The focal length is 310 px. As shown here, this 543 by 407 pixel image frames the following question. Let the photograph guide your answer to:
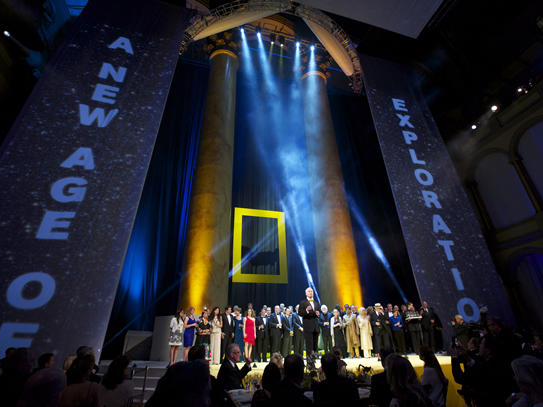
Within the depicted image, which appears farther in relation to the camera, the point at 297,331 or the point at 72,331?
the point at 297,331

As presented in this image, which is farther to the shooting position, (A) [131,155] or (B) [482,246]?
(B) [482,246]

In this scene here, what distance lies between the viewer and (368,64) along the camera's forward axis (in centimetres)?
959

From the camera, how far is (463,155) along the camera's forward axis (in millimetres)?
13477

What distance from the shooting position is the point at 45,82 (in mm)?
5283

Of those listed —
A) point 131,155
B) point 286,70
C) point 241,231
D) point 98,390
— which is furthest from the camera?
point 286,70

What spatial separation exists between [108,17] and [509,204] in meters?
14.2

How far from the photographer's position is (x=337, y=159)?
11.1 m

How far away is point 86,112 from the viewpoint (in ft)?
17.5

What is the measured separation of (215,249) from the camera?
27.0 ft

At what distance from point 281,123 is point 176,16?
7.52m

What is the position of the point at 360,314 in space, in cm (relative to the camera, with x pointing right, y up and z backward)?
(217, -270, -746)

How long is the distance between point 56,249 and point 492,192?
14.5 metres

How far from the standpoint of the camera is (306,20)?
10557 mm

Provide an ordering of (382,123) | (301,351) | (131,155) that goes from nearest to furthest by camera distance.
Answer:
(131,155)
(301,351)
(382,123)

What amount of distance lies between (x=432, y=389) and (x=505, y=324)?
508 centimetres

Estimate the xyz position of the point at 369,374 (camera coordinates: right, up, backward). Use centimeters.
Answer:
(137, -239, -428)

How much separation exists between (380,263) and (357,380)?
375 inches

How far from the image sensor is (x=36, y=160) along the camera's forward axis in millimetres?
4637

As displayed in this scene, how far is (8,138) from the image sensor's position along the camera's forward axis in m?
4.69

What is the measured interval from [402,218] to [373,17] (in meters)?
5.57

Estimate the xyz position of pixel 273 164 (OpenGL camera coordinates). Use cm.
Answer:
(9, 166, -1311)
